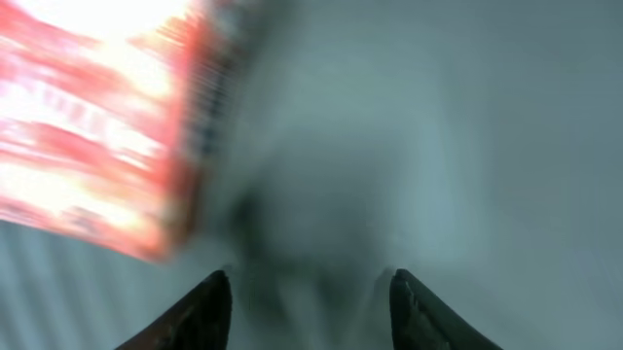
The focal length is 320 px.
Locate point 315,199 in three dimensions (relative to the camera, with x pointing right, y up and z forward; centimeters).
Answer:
(0.1, -0.7, 9.9)

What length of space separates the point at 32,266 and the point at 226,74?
85 mm

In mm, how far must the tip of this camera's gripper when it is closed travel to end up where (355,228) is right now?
23

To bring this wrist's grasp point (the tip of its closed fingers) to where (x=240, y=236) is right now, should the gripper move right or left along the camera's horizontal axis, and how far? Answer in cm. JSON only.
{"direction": "left", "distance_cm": 2.2}

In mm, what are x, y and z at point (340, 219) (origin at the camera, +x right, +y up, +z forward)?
(9, -14, 100)

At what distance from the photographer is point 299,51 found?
98mm

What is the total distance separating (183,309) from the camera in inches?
2.72

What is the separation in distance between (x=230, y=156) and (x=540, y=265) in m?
0.111

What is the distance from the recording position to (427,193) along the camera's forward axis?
0.339 ft

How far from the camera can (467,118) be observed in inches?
4.01

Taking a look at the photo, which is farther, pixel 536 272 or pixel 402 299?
pixel 536 272

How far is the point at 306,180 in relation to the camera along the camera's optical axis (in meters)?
0.098

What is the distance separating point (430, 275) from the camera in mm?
108

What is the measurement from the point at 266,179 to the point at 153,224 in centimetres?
3.4

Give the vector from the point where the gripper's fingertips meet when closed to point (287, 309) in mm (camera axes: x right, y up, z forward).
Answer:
(-7, -10, 9)

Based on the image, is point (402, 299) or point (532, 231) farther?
point (532, 231)

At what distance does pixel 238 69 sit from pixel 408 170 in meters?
0.061

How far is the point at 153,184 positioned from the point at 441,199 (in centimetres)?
8.7

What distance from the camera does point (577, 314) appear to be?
0.110m

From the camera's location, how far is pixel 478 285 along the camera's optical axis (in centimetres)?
10.8

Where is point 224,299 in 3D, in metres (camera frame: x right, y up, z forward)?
(-0.025, -0.035, 0.090)

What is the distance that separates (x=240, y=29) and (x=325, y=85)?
0.029 meters

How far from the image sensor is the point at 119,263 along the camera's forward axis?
0.322 feet
